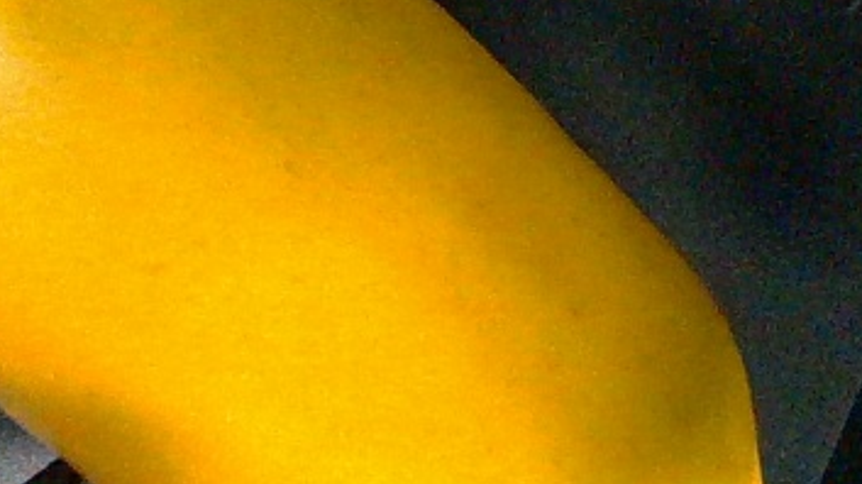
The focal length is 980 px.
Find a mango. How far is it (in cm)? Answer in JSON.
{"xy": [252, 223], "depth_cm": 7.1}
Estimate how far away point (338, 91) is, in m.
0.073
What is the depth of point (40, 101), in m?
0.069
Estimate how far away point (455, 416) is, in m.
0.076
